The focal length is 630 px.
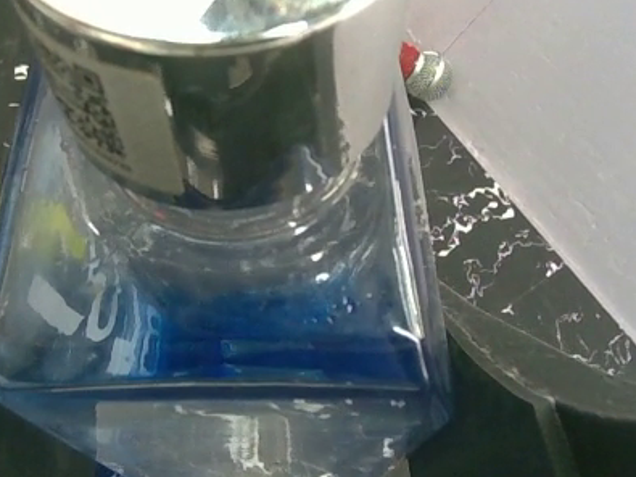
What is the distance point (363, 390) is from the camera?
0.242 feet

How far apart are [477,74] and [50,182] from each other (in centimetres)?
62.6

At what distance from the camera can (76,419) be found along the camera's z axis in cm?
8.2

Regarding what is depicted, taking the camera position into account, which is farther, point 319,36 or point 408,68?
point 408,68

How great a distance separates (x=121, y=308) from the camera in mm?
75

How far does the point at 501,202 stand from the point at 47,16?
0.62 m

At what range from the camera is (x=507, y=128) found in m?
0.65

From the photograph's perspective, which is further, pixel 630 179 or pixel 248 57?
pixel 630 179

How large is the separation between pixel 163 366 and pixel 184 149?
0.03 meters

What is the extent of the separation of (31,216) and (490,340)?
0.224 ft

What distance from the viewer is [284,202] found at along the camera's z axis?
7.1 cm

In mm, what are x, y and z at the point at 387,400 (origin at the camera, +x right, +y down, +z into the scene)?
(8, 19, 76)

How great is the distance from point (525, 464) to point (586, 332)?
21.65 inches

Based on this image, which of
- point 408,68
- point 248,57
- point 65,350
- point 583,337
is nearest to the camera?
point 248,57

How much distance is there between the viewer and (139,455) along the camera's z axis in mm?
100

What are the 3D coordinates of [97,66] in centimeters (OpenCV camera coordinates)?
(-1.9, -1.5, 5.2)

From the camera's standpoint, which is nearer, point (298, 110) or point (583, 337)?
point (298, 110)

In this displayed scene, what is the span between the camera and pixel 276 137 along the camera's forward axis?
6.1 centimetres

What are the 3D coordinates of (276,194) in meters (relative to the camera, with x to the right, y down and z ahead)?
(-0.005, -0.005, 0.069)

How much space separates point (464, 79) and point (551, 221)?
16.7cm

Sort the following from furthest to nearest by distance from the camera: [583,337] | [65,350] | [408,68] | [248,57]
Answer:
[408,68] > [583,337] > [65,350] > [248,57]

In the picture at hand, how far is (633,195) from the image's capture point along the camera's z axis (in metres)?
0.59

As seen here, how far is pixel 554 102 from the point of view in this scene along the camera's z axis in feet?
2.01
